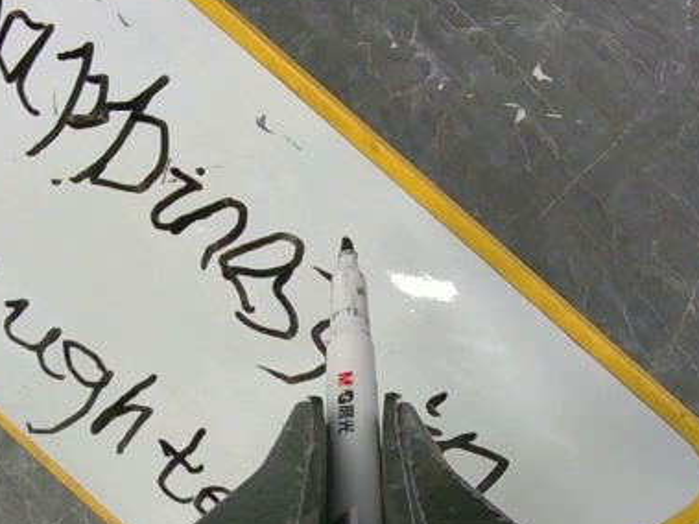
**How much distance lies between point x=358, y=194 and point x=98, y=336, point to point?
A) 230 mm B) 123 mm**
B) 123 mm

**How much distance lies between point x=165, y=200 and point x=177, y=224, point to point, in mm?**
9 mm.

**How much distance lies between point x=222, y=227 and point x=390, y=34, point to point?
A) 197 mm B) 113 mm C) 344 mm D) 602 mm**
A) 197 mm

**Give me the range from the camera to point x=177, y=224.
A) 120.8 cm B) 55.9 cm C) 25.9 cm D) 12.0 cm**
C) 25.9 cm

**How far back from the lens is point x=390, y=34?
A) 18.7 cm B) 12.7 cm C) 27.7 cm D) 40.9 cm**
D) 40.9 cm

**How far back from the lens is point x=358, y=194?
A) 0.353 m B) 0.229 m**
B) 0.229 m

